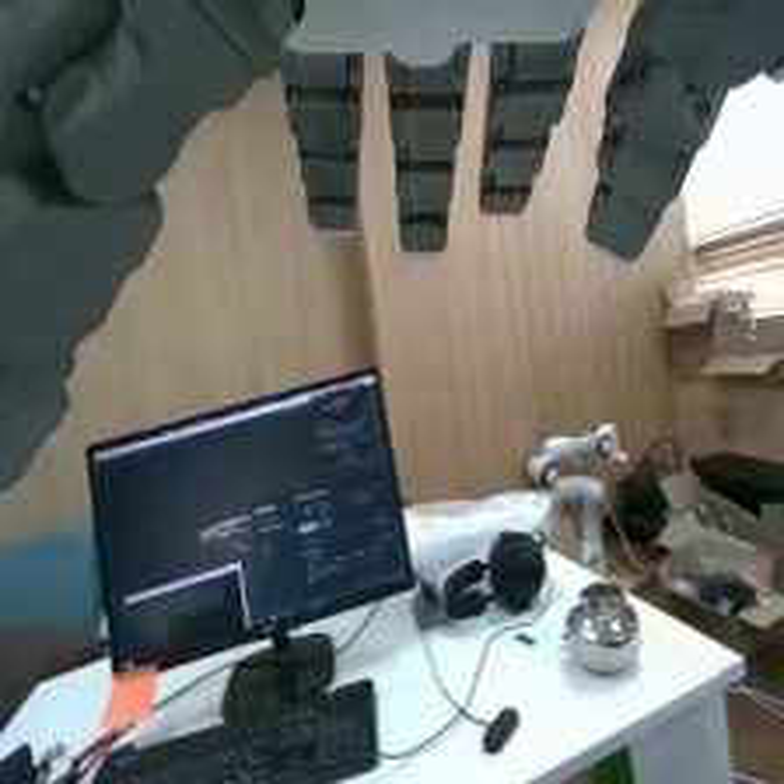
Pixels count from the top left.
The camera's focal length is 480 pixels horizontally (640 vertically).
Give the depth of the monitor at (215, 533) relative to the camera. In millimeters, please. The camera is 861mm from the monitor at (215, 533).
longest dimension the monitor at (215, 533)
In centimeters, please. Around 53.6cm long.
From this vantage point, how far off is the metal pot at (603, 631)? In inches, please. That's 29.0in.
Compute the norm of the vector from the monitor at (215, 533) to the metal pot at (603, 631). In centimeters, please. Best guess: 66.5cm.
